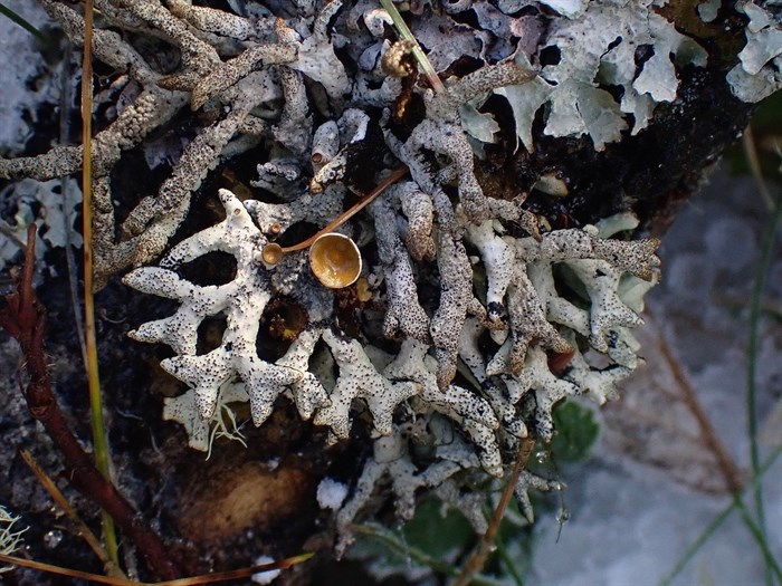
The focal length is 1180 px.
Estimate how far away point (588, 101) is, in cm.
6.6
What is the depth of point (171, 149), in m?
0.07
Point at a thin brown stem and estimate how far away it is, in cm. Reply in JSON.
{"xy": [701, 419], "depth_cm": 9.9}
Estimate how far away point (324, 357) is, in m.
0.07
